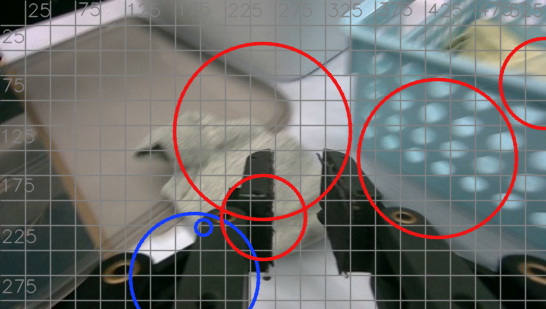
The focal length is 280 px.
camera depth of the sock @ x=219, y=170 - 17.1 cm
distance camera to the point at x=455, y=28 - 24.5 cm
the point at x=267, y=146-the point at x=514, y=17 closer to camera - the point at x=267, y=146
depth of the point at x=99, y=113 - 24.5 cm
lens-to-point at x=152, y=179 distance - 19.0 cm
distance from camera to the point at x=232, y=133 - 18.0 cm
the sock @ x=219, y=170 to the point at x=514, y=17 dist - 27.8 cm
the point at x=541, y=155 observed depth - 10.7 cm
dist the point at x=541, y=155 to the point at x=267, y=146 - 12.9 cm
